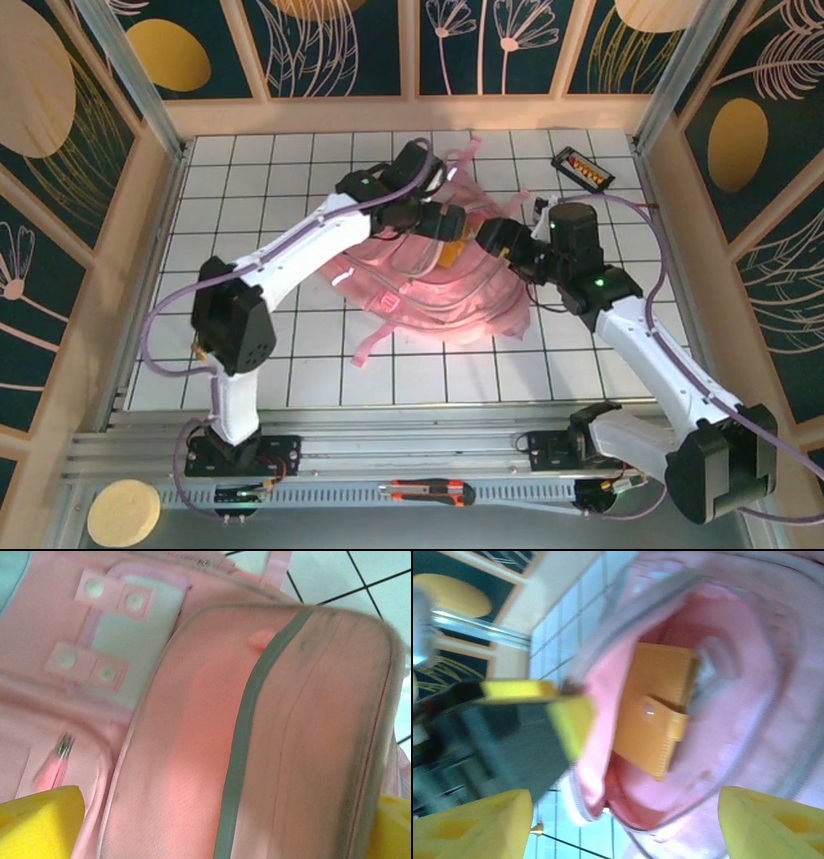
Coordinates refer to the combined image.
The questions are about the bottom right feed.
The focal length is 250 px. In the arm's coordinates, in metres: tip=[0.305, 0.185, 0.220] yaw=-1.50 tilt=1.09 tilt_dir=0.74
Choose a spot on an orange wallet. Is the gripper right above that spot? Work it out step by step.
Orange wallet: at (660, 705)
Going straight down, the gripper lands at: (807, 788)
Error right in the picture ≈ -0.051 m
Error up in the picture ≈ 0.066 m
Picture right, in the arm's axes = (cos(yaw), sin(yaw)) = (cos(-1.50), sin(-1.50)) = (0.071, -0.997)
Picture up, in the arm's axes = (-sin(yaw), cos(yaw)) = (0.997, 0.071)
Move = error right * picture right + error up * picture up = -0.051 * (0.071, -0.997) + 0.066 * (0.997, 0.071) = (0.062, 0.056) m
Target = tip + move = (0.305, 0.185) + (0.062, 0.056) = (0.367, 0.241) m
Distance to move = sqrt(0.062^2 + 0.056^2) = 0.084 m
Lined up (within 0.02 m)? 0.084 >= 0.02, so no
